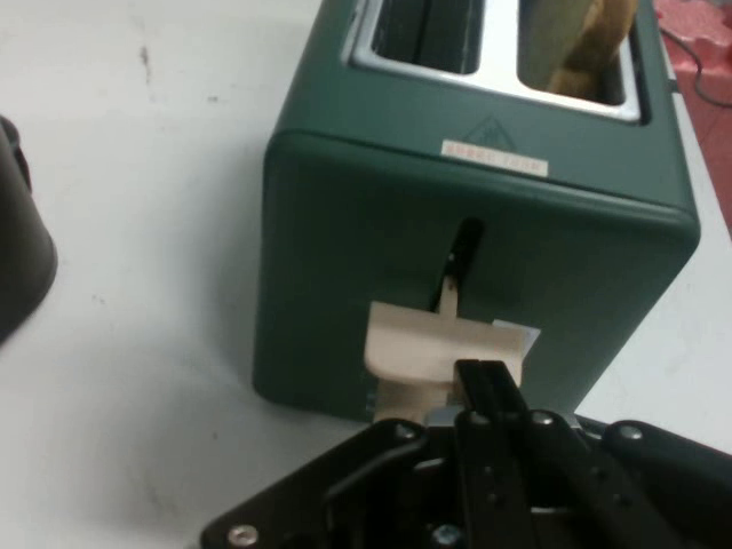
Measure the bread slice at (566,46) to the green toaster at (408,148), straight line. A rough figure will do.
0.09 m

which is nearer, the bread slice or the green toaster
The green toaster

